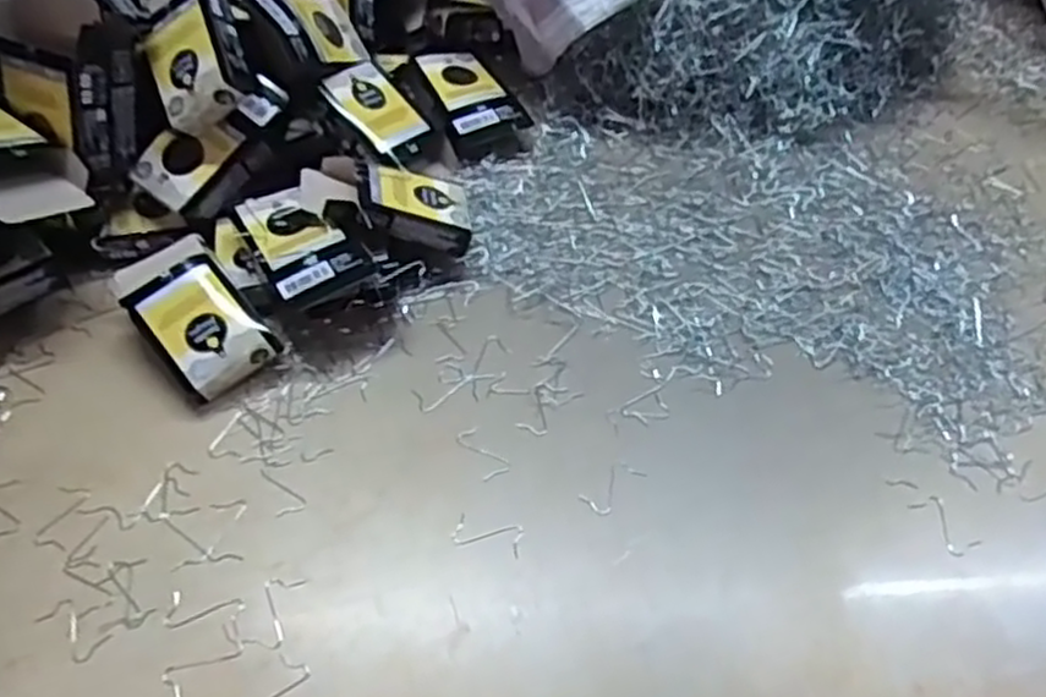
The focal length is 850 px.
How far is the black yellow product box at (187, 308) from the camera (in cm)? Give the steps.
Endpoints: (147, 255), (245, 380)
Actual span ≈ 9.0 cm
Span in pixels = sqrt((245 - 147)^2 + (380 - 255)^2) = 159 px
Depth = focal length * actual span / span in pixels = 850 * 9.0 / 159 = 48.1 cm
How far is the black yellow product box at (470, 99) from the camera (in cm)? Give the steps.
Endpoints: (432, 52), (507, 154)
Actual span ≈ 9.1 cm
Span in pixels = sqrt((507 - 432)^2 + (154 - 52)^2) = 127 px
Depth = focal length * actual span / span in pixels = 850 * 9.1 / 127 = 60.9 cm
